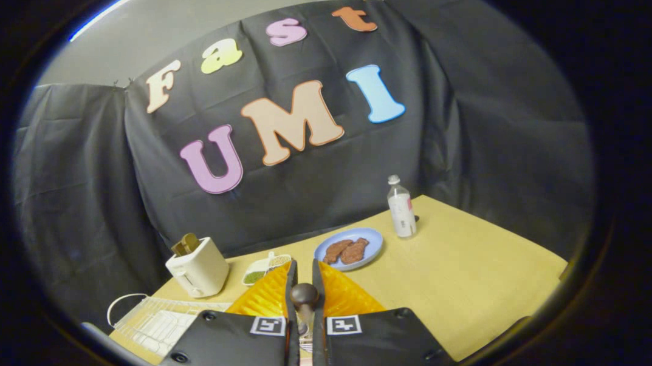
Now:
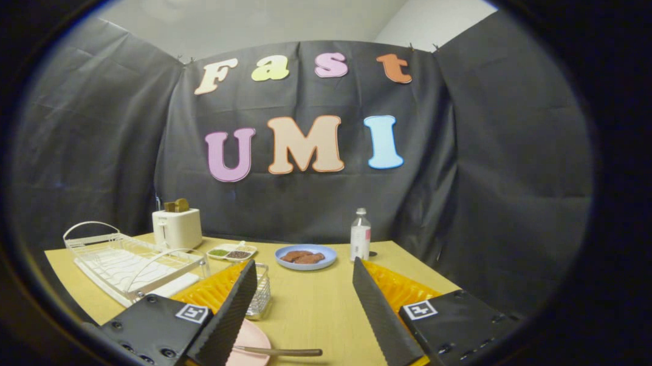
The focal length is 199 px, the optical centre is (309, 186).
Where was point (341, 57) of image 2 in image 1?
[293, 21]
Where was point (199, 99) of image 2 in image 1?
[156, 116]
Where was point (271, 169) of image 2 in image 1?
[266, 160]
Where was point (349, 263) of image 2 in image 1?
[400, 241]
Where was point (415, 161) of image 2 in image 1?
[417, 103]
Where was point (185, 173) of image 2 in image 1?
[177, 201]
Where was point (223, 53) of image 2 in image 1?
[161, 60]
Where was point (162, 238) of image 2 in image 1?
[190, 286]
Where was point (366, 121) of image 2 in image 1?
[349, 76]
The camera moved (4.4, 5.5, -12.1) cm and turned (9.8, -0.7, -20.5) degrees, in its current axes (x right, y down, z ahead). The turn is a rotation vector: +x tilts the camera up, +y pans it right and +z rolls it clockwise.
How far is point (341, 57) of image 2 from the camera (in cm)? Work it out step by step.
Match in image 1: (293, 21)
Lens distortion: too large to triangulate
Depth ~ 95.0 cm
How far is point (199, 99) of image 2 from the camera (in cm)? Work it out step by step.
Match in image 1: (156, 116)
Lens distortion: too large to triangulate
Depth ~ 99.7 cm
